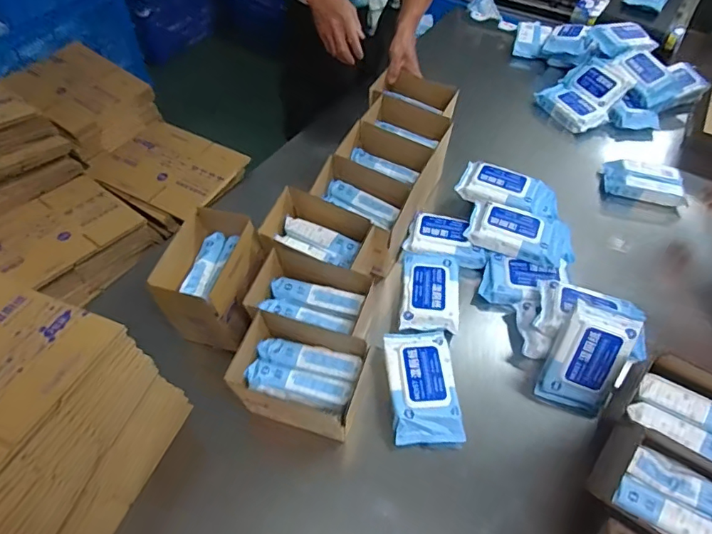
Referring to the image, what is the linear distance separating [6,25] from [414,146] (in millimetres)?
2011

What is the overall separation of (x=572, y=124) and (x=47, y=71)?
1325 millimetres

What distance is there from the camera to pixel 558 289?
863mm

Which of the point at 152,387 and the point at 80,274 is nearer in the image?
the point at 152,387

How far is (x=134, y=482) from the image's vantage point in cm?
68.0

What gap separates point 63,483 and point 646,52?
170.4 centimetres

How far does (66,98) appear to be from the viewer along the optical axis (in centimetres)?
114.0

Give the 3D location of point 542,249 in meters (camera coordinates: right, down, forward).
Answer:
(0.353, -0.032, 0.918)

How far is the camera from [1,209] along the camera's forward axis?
1024mm

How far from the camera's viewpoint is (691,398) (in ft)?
2.253

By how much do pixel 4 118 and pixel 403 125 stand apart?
793 millimetres

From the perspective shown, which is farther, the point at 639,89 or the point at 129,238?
the point at 639,89

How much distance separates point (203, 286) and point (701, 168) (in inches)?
51.27

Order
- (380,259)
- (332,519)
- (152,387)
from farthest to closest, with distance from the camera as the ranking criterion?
(380,259)
(332,519)
(152,387)

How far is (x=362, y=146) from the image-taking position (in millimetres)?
1014

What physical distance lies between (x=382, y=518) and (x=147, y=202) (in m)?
0.792

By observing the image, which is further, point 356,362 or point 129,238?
point 129,238

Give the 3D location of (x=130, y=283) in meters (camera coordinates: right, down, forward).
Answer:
(-0.471, 0.034, 1.042)

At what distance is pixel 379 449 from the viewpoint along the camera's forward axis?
752mm

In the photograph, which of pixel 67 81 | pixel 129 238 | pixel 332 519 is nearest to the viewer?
pixel 332 519

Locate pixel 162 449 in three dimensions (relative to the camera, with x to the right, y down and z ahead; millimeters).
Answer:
(-280, 265, 722)

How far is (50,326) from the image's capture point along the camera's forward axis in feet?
1.875

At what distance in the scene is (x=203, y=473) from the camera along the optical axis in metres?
0.800
